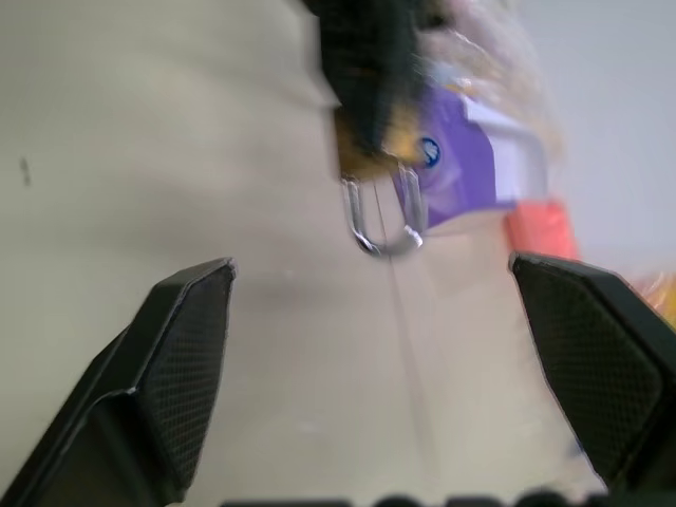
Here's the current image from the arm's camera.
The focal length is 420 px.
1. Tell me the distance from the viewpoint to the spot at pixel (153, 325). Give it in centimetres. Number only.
6.8
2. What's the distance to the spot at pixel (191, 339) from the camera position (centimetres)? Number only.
7.4
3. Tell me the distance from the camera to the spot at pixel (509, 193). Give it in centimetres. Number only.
33.6
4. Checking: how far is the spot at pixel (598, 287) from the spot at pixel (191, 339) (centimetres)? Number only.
7.2
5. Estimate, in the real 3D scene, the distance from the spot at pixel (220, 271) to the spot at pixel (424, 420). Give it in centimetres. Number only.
24.2
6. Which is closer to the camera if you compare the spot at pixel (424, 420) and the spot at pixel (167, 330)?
spot at pixel (167, 330)
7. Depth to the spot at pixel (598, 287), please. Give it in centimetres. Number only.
7.2
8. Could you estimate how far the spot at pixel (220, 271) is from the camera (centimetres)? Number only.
9.2
